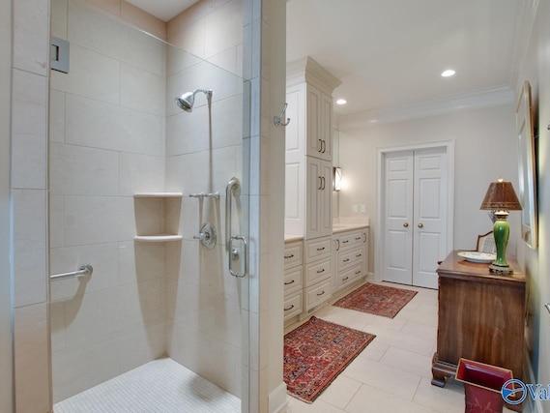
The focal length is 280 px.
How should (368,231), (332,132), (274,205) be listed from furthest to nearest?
(368,231) → (332,132) → (274,205)

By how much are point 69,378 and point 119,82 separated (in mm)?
1804

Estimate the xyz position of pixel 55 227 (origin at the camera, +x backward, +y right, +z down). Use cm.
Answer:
(-157, -118, 11)

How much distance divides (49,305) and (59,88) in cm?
117

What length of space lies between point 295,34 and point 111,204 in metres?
2.09

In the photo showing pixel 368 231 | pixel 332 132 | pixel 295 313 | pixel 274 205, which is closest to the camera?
pixel 274 205

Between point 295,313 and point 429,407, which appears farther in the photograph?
point 295,313

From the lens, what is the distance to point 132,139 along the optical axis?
195 centimetres

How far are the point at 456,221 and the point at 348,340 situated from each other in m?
2.48

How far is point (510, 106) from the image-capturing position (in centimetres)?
348

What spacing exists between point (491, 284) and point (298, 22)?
2.47 metres

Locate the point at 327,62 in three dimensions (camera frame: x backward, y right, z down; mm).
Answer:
(-3015, 564, -1548)

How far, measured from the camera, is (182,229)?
199cm

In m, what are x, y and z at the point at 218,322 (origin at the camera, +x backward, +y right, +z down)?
(-1.83, -0.36, 0.74)

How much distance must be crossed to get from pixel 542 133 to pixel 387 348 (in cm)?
198

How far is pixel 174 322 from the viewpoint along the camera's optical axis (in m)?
2.00

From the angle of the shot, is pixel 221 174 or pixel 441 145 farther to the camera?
pixel 441 145

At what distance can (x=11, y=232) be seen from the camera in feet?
2.74

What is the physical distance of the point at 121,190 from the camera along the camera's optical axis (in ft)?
6.23

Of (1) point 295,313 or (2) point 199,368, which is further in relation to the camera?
(1) point 295,313

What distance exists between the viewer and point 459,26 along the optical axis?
2356mm

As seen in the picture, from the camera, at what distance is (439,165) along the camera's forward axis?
4.07 m

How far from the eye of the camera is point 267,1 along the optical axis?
62.4 inches
